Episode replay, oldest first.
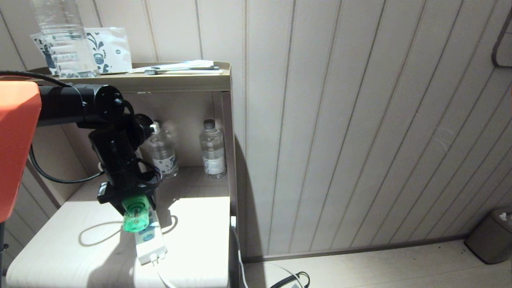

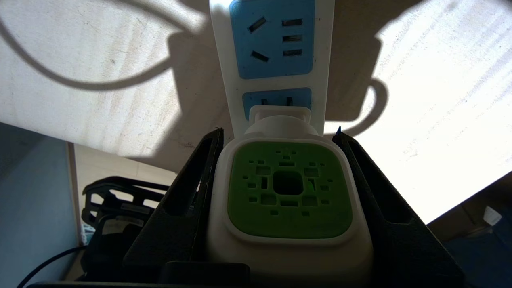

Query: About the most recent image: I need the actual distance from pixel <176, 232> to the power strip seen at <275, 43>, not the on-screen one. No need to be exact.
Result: Approximately 86 mm.
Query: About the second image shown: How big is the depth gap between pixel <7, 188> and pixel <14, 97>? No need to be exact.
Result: Close to 712 mm.
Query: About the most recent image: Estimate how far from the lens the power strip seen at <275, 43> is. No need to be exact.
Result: It's roughly 115 mm from the lens.
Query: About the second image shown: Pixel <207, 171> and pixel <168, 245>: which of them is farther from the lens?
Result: Pixel <207, 171> is the farther one.
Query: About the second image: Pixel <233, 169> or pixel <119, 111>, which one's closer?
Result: Should be pixel <233, 169>.
